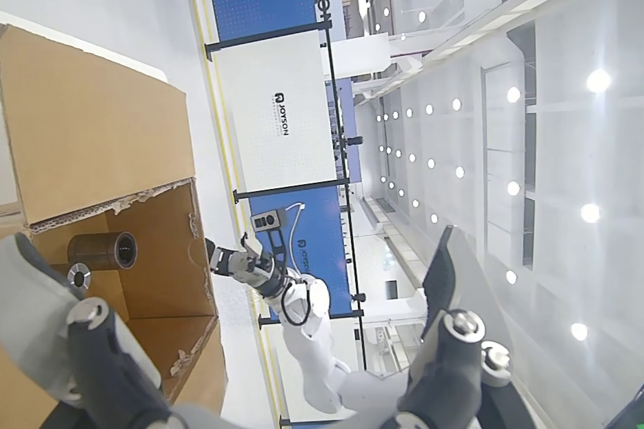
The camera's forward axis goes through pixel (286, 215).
Query: Roughly where is the cylinder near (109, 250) relative to the camera, in cm? Use x right, y up, z forward for the axes and give x, y, z.
Result: (-22.3, -4.2, 41.7)
